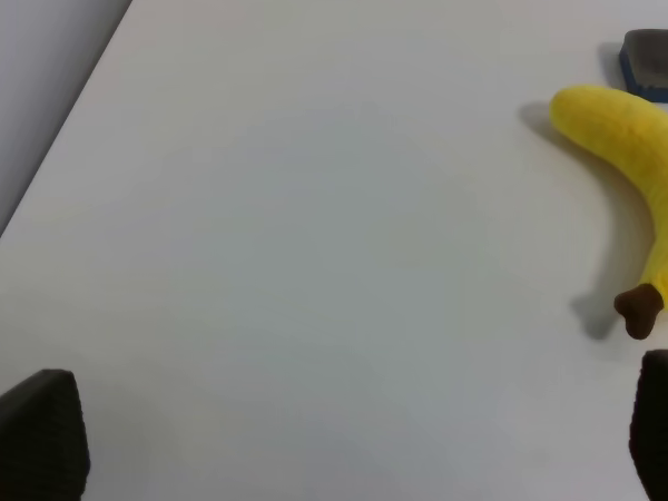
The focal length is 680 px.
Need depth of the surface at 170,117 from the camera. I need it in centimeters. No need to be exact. 48 centimeters
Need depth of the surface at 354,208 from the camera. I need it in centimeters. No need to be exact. 44 centimeters
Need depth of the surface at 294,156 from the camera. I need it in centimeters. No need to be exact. 46 centimeters
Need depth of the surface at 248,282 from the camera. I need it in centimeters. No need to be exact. 41 centimeters
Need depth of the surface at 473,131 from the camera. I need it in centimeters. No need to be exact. 48 centimeters
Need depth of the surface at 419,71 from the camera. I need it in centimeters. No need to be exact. 51 centimeters
